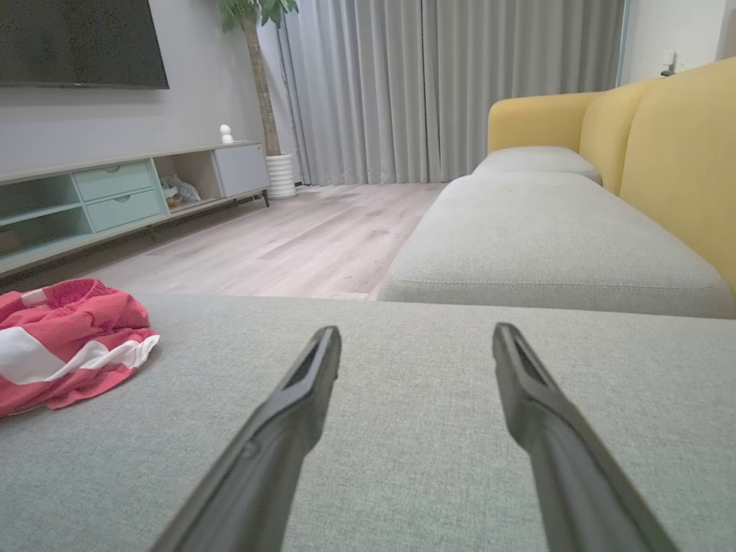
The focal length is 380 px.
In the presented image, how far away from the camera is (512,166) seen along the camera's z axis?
173.2 cm

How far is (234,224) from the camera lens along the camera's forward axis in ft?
8.828

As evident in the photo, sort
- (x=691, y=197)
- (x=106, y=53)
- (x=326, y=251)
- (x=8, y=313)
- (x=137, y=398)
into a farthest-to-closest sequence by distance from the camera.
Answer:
(x=106, y=53) > (x=326, y=251) > (x=691, y=197) > (x=8, y=313) > (x=137, y=398)

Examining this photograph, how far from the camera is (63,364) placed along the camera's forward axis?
1.090 ft

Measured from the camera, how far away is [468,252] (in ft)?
2.102

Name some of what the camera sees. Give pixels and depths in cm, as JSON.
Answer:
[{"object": "grey cushion", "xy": [609, 428], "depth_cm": 21.5}, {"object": "garment", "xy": [27, 357], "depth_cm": 31.7}]

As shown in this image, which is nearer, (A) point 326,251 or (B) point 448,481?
(B) point 448,481

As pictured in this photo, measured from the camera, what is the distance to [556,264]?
56.8cm

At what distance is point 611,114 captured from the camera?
1.510m

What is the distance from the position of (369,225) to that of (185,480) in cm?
214.5

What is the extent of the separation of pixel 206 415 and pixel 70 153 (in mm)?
2523

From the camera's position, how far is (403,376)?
29.2 cm

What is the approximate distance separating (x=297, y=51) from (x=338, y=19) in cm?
47.9

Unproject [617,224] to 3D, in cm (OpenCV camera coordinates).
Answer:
(48.9, -10.4, 69.8)

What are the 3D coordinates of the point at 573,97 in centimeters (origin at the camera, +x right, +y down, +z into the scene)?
(131.6, -115.1, 236.5)

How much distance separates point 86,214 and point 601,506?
2.349 m

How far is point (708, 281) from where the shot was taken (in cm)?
49.7

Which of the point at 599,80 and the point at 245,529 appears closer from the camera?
the point at 245,529
